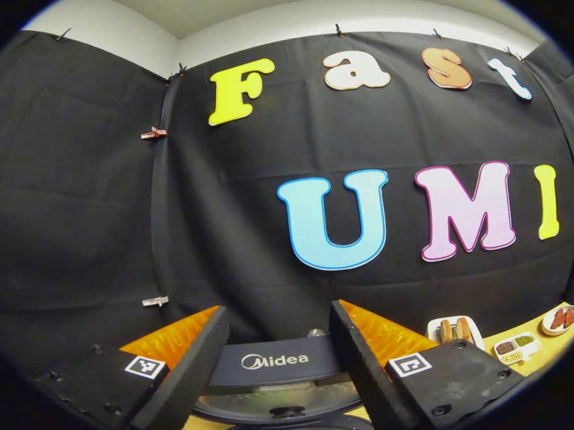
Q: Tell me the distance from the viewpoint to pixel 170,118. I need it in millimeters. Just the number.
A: 865
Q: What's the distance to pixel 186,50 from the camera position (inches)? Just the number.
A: 37.4
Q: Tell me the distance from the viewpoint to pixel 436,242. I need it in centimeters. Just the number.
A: 51.9
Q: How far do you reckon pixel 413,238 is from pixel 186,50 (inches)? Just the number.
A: 63.2
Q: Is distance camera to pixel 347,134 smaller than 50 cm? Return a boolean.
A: false
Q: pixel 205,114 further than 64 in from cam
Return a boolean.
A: false
